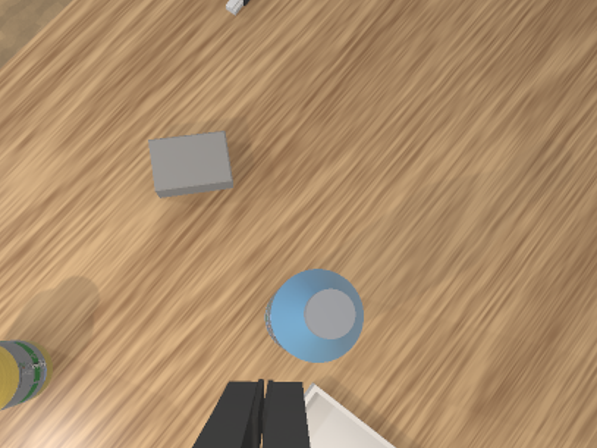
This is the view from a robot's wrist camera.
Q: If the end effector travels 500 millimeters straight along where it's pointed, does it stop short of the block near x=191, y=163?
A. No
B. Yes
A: A
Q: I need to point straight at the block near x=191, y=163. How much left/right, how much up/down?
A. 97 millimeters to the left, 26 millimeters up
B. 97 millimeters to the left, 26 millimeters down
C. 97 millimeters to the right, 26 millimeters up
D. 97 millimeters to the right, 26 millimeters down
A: A
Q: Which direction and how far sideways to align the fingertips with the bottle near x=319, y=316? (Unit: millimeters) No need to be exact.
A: 16 millimeters to the right
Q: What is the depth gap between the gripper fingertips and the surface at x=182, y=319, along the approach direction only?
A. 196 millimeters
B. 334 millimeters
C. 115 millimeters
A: B
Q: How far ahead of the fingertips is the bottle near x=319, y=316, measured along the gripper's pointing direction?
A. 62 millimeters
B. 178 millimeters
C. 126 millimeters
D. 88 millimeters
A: B
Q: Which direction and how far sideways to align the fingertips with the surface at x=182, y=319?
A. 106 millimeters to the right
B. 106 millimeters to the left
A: B
